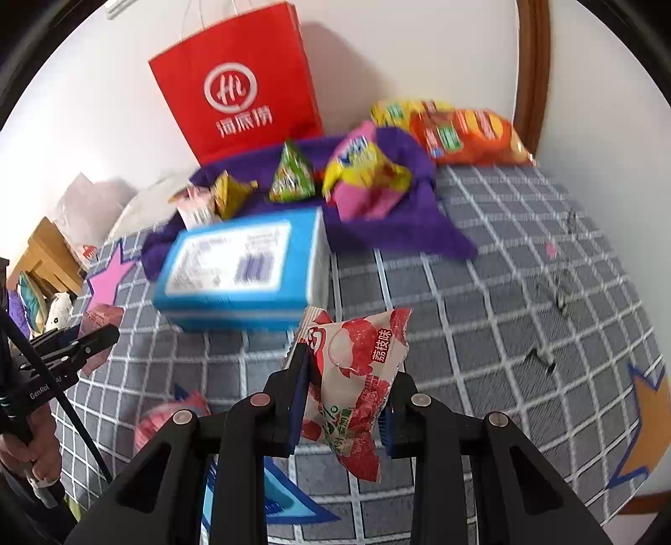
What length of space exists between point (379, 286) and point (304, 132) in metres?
0.29

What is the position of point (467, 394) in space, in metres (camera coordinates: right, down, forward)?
(0.093, 0.080, 0.161)

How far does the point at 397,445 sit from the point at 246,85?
0.43 meters

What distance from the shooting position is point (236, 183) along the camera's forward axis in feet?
0.96

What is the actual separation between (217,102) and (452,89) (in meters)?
0.45

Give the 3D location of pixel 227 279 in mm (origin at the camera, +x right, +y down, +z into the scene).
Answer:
(-86, -5, 183)

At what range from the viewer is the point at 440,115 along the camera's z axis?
0.30 meters

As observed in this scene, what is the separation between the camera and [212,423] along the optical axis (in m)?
0.07

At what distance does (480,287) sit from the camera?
8.21 inches

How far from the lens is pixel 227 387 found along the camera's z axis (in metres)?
0.19

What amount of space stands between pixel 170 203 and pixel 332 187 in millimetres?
359

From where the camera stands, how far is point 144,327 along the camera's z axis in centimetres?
24.1

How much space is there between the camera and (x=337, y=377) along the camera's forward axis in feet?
0.30

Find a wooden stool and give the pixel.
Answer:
[45,255]

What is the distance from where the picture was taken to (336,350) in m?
0.10

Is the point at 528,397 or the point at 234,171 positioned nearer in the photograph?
the point at 528,397

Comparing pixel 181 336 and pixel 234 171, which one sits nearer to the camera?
pixel 181 336

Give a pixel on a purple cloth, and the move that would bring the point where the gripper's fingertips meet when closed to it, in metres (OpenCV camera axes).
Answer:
(402, 234), offset (0.055, -0.083, 0.099)

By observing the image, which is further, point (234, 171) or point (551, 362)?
point (234, 171)
